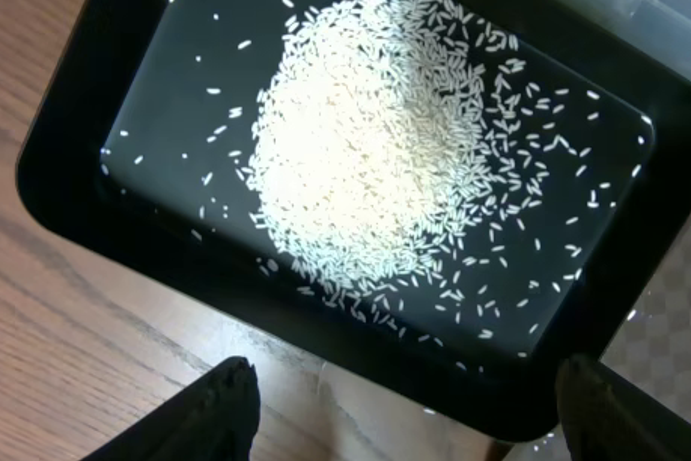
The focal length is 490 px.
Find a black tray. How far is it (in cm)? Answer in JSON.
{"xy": [124, 213], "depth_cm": 24.7}
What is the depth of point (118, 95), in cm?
23.7
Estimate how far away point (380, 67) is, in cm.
24.3
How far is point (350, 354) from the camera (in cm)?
23.9
